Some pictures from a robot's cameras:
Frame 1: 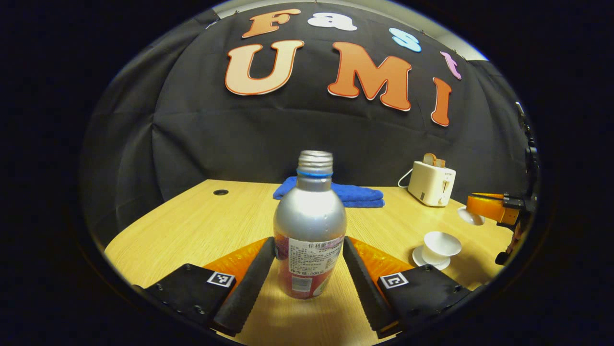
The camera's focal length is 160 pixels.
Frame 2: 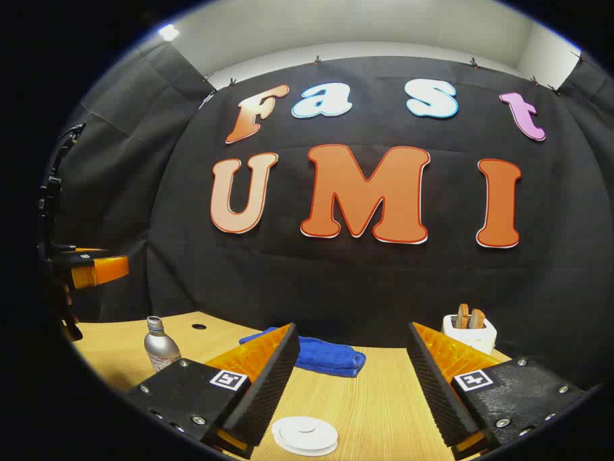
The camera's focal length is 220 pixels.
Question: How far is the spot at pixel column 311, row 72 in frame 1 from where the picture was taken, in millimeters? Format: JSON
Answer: {"estimate_mm": 376}

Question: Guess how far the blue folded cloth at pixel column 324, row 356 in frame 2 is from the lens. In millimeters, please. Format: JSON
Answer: {"estimate_mm": 530}

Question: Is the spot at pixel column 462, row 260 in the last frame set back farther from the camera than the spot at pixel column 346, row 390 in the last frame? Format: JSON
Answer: {"estimate": true}

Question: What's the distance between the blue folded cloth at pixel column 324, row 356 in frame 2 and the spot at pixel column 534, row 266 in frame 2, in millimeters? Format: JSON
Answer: {"estimate_mm": 760}

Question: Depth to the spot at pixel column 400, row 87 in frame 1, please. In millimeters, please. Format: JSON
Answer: {"estimate_mm": 397}

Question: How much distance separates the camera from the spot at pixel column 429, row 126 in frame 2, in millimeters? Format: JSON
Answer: {"estimate_mm": 570}

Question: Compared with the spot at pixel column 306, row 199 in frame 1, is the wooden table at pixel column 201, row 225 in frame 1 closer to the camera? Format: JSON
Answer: {"estimate": false}

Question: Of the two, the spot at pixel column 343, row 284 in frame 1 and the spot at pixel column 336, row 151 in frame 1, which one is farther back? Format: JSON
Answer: {"estimate": "spot at pixel column 336, row 151 in frame 1"}

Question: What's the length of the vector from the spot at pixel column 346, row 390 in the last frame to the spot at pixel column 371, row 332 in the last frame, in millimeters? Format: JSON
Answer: {"estimate_mm": 282}

